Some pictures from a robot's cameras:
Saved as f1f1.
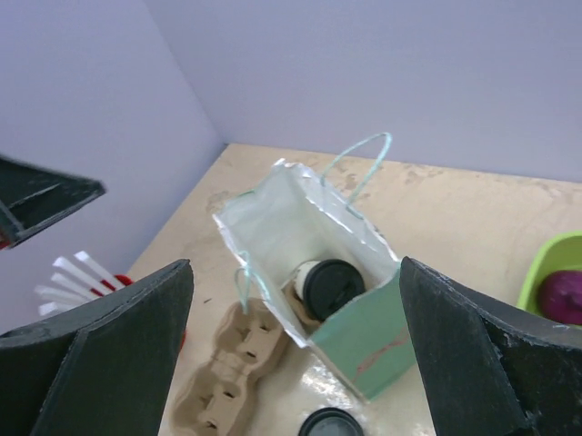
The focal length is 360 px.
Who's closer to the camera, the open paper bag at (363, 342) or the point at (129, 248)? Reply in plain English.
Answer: The open paper bag at (363, 342), it seems.
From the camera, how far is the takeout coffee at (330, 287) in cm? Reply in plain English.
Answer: It's about 47.7 cm away.
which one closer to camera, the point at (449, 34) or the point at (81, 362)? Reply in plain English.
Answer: The point at (81, 362), by the look of it.
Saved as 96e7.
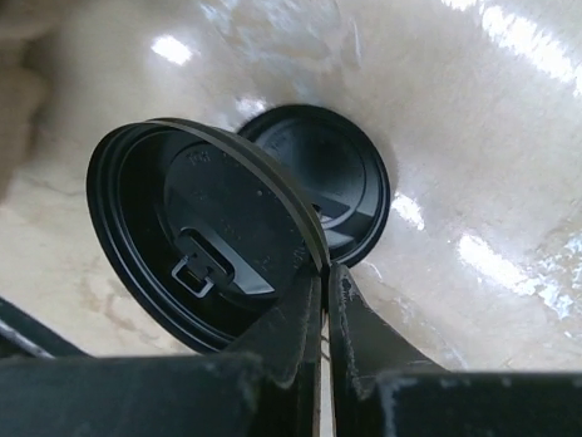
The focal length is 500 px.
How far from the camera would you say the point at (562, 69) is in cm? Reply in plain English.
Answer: Somewhere near 21.6 cm.
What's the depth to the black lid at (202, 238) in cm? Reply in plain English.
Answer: Depth: 16.8 cm.
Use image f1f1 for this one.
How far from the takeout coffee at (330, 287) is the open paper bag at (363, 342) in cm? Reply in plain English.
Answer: I get 12.9 cm.
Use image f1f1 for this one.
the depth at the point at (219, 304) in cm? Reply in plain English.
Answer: 66.9 cm, roughly.
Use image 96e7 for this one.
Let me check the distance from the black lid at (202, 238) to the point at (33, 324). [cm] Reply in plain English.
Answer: Around 26.7 cm, point to point.
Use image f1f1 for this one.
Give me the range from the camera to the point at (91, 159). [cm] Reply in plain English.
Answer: 72.2 cm or so.
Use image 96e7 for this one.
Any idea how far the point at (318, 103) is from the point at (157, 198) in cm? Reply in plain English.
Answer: The distance is about 11.6 cm.
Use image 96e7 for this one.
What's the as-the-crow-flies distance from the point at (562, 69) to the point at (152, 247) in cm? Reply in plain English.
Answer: About 19.4 cm apart.
